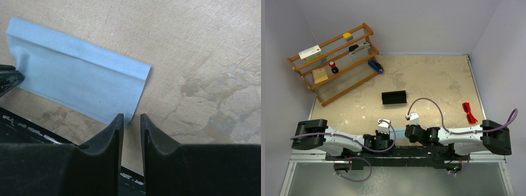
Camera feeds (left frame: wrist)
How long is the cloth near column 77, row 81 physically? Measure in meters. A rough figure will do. around 0.14 m
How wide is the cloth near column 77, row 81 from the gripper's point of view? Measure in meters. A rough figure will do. around 0.07 m
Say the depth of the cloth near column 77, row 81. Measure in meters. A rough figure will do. around 0.16 m
